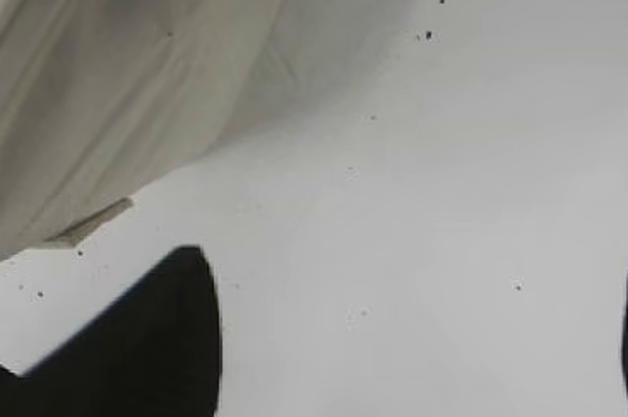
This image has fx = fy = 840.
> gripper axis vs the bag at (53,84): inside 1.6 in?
no
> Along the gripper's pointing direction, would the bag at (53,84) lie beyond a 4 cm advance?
yes
